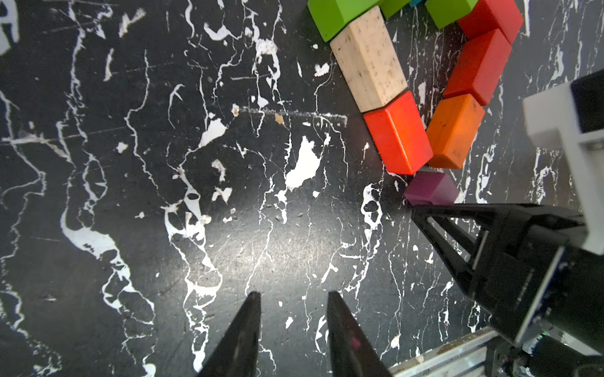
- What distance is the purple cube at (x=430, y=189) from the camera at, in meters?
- Its depth is about 0.195 meters.
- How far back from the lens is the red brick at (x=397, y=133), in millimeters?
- 169 millimeters or so.
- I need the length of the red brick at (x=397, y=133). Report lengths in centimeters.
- It's 5.8 centimeters long.
